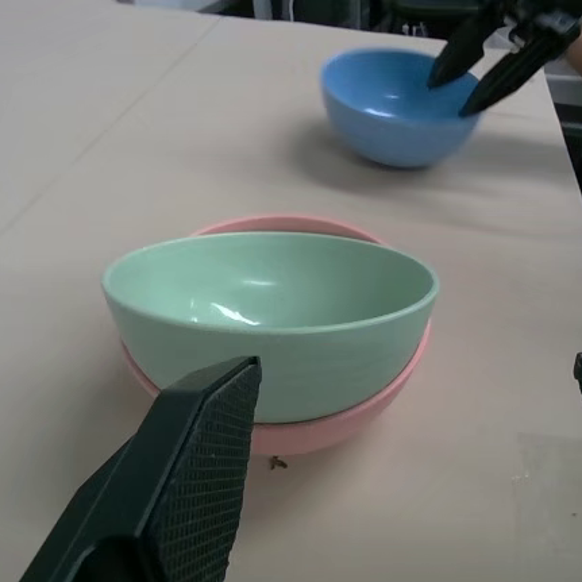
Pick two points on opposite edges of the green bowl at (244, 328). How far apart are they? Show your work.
Actual size ≈ 11.2 cm
Opposite edges: (118, 328), (424, 328)
Apparent size = 424 − 118 = 306 px
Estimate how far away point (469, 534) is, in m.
0.228
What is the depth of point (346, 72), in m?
0.435
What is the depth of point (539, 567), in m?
0.221
